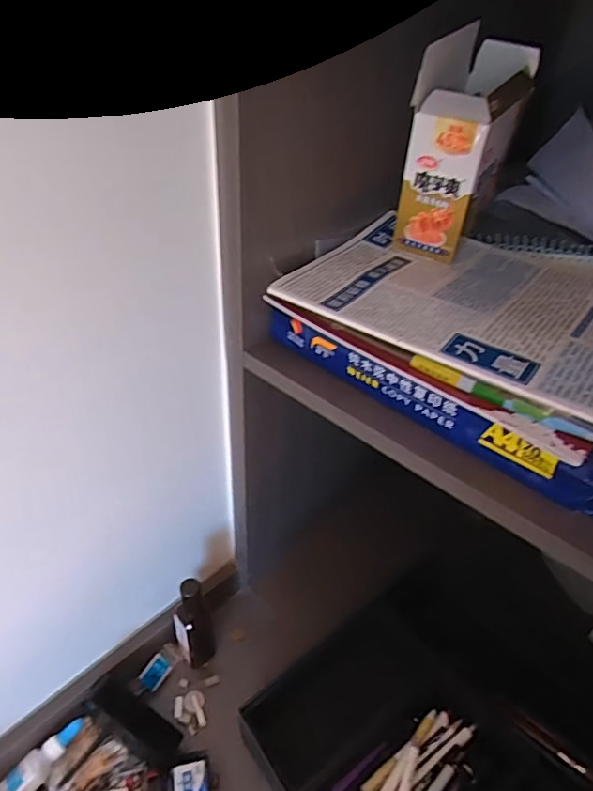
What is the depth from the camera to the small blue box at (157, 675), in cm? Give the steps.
Edge pixels: (167, 657), (143, 689)
Physical size parallel to the image plane ≈ 4.6 cm
Size in pixels = √((167 - 143)² + (689 - 657)²) = 40 px
Focal length ≈ 530 px
Distance = focal length · physical size / size in pixels = 530 · 4.6 / 40 = 61.0 cm
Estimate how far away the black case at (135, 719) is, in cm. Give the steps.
Edge pixels: (93, 689), (176, 759)
Physical size parallel to the image plane ≈ 11.6 cm
Size in pixels = √((176 - 93)² + (759 - 689)²) = 109 px
Distance = focal length · physical size / size in pixels = 530 · 11.6 / 109 = 56.4 cm
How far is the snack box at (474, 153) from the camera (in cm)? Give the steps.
Edge pixels: (479, 21), (394, 244)
Physical size parallel to the image plane ≈ 22.3 cm
Size in pixels = √((479 - 394)² + (244 - 21)²) = 239 px
Distance = focal length · physical size / size in pixels = 530 · 22.3 / 239 = 49.5 cm
